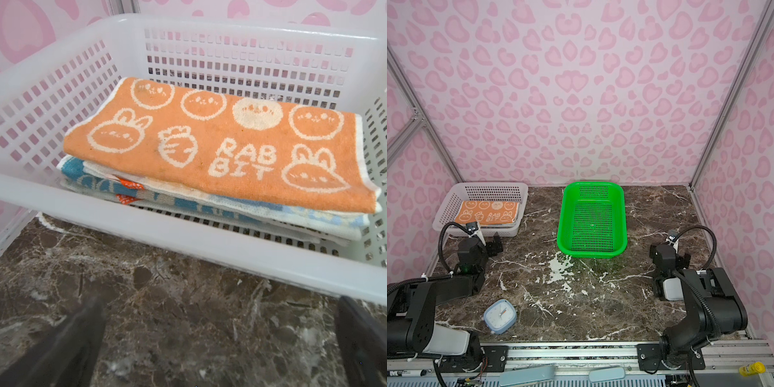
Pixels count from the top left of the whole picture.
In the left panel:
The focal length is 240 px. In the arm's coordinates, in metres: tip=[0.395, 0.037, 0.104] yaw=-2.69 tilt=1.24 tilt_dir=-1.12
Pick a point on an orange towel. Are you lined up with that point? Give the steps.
Orange towel: pixel (217, 144)
Going straight down, the gripper lands at: (215, 359)
Gap right in the image ≈ 0.003 m
Gap up in the image ≈ 0.143 m
Image right, in the arm's axes = (cos(yaw), sin(yaw)) = (cos(-2.69), sin(-2.69)) = (-0.900, -0.436)
Image up, in the arm's axes = (-sin(yaw), cos(yaw)) = (0.436, -0.900)
Move = gap right × image right + gap up × image up = 0.003 × (-0.900, -0.436) + 0.143 × (0.436, -0.900) = (0.060, -0.130) m
Goal = tip + move = (0.395, 0.037) + (0.060, -0.130) = (0.455, -0.093) m
Distance to move = √(0.060² + (-0.130)²) = 0.143 m
Lined up (within 0.02 m)? 0.143 ≥ 0.02, so no
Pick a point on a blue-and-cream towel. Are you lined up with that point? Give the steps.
Blue-and-cream towel: pixel (83, 177)
Going straight down, the gripper lands at: (215, 359)
Gap right in the image ≈ -0.120 m
Gap up in the image ≈ 0.124 m
Image right, in the arm's axes = (cos(yaw), sin(yaw)) = (cos(-2.69), sin(-2.69)) = (-0.900, -0.436)
Image up, in the arm's axes = (-sin(yaw), cos(yaw)) = (0.436, -0.900)
Move = gap right × image right + gap up × image up = -0.120 × (-0.900, -0.436) + 0.124 × (0.436, -0.900) = (0.162, -0.059) m
Goal = tip + move = (0.395, 0.037) + (0.162, -0.059) = (0.557, -0.022) m
Distance to move = √(0.162² + (-0.059)²) = 0.172 m
Lined up (within 0.02 m)? 0.172 ≥ 0.02, so no
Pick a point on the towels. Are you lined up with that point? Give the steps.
Towels: pixel (209, 188)
Going straight down, the gripper lands at: (215, 359)
Gap right in the image ≈ -0.004 m
Gap up in the image ≈ 0.091 m
Image right, in the arm's axes = (cos(yaw), sin(yaw)) = (cos(-2.69), sin(-2.69)) = (-0.900, -0.436)
Image up, in the arm's axes = (-sin(yaw), cos(yaw)) = (0.436, -0.900)
Move = gap right × image right + gap up × image up = -0.004 × (-0.900, -0.436) + 0.091 × (0.436, -0.900) = (0.043, -0.080) m
Goal = tip + move = (0.395, 0.037) + (0.043, -0.080) = (0.438, -0.043) m
Distance to move = √(0.043² + (-0.080)²) = 0.091 m
Lined up (within 0.02 m)? 0.091 ≥ 0.02, so no
